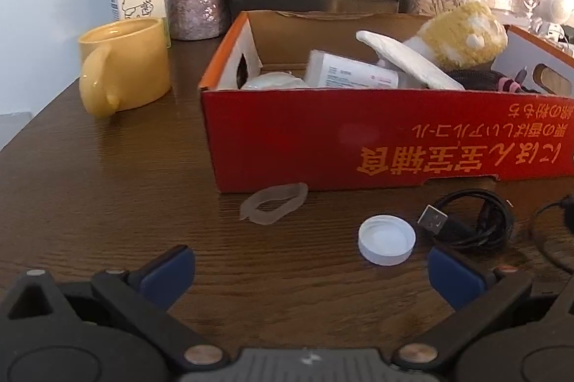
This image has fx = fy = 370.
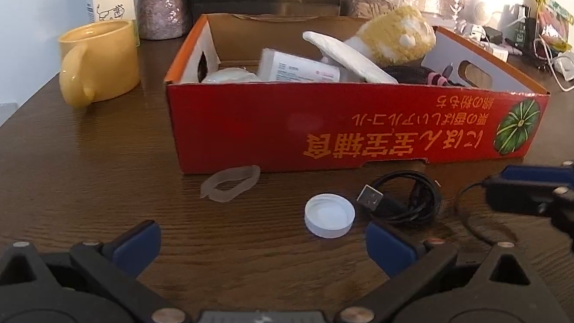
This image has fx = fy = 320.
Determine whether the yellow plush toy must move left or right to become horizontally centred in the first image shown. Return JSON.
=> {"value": "left"}
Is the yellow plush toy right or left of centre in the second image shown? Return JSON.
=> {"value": "right"}
